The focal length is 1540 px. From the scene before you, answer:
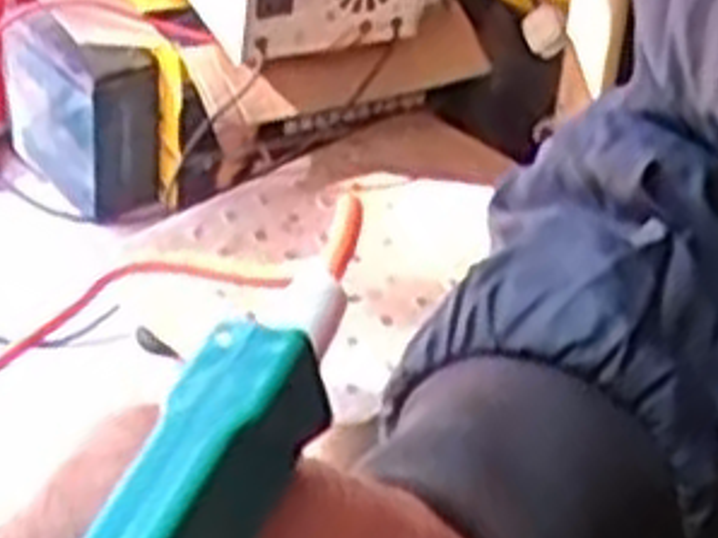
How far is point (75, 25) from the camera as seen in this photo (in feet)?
4.760

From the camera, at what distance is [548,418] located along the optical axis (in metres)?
0.332

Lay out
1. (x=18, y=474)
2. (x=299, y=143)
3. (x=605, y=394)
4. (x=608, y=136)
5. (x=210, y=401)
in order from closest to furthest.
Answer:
1. (x=210, y=401)
2. (x=605, y=394)
3. (x=608, y=136)
4. (x=18, y=474)
5. (x=299, y=143)

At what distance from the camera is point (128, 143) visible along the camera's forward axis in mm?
1514

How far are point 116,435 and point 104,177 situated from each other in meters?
1.296

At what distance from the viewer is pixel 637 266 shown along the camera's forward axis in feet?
1.175

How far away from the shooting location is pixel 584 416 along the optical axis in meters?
0.338

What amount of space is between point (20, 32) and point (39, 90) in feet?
0.339

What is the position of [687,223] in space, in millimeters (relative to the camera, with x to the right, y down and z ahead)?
(85, -12, 397)

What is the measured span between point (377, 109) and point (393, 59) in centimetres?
6.6

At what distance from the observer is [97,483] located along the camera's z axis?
234 millimetres

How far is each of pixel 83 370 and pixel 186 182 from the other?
252 mm

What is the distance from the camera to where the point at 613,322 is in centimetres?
34.6

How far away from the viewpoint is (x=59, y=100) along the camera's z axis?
63.56 inches

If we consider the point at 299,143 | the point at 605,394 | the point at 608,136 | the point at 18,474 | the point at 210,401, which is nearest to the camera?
the point at 210,401

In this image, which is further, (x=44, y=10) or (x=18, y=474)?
(x=44, y=10)

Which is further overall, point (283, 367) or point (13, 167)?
point (13, 167)

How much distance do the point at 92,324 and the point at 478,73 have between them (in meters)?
0.479

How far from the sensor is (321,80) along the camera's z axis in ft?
4.773

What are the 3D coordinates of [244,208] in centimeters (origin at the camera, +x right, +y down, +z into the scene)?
(-10.4, -5.5, 139.9)

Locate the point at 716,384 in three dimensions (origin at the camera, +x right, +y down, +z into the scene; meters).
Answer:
(0.083, 0.027, 0.359)

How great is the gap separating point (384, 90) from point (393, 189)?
135 mm

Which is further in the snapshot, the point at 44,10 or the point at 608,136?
the point at 44,10
